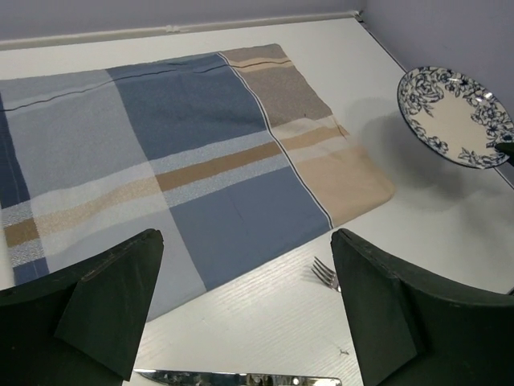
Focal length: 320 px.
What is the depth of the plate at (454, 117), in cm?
54.0
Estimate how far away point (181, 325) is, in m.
0.359
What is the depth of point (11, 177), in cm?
39.0
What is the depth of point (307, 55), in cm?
67.8
